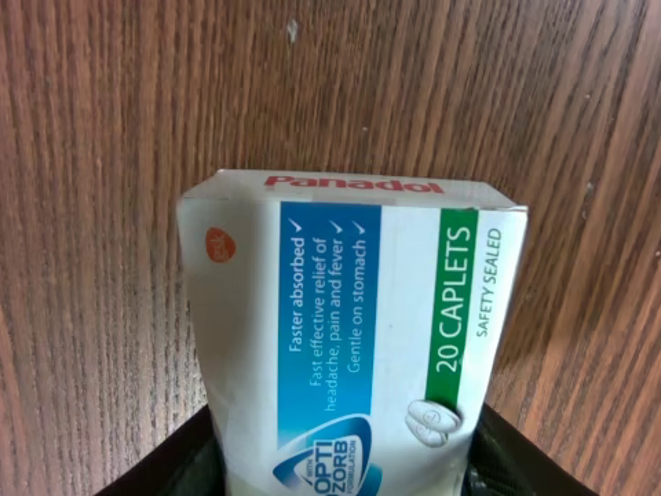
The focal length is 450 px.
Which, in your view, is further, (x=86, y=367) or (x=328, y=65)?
(x=86, y=367)

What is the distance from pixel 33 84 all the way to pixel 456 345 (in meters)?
0.089

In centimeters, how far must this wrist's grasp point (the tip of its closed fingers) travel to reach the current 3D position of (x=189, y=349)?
3.9

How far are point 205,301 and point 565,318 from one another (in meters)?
0.076

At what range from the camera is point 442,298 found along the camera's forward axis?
0.209 feet

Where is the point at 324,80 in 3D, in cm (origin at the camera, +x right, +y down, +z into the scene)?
(-0.1, -3.1, 8.2)

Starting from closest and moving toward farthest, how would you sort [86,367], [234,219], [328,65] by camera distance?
[234,219] < [328,65] < [86,367]

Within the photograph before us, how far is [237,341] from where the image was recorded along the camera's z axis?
6.7cm

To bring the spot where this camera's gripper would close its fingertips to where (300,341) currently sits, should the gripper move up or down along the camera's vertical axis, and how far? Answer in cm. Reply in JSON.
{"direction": "up", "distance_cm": 2.1}

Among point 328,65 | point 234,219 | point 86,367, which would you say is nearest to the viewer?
point 234,219

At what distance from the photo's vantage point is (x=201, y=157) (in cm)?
8.7

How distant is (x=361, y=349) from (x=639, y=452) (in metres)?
0.090

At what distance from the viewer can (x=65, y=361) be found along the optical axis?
10.5cm

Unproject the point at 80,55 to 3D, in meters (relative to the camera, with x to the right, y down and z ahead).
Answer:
(-0.045, -0.035, 0.083)

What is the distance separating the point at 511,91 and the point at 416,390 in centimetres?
5.7

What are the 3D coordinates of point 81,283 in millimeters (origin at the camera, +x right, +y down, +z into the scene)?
(-53, 8, 99)

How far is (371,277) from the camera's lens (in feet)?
0.207

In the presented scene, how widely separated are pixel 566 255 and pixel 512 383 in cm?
3.3

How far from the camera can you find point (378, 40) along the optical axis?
0.080 meters

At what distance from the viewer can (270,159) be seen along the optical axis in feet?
0.285

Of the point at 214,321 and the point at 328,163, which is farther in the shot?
the point at 328,163

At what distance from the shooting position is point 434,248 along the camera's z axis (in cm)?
6.2

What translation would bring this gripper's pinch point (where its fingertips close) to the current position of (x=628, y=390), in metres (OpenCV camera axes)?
(0.064, -0.001, 0.005)

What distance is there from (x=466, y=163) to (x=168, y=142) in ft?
0.189

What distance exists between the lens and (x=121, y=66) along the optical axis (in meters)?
0.084

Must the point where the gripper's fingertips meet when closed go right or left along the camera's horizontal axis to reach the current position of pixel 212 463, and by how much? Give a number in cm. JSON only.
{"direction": "left", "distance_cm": 2.4}

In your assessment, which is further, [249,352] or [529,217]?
[529,217]
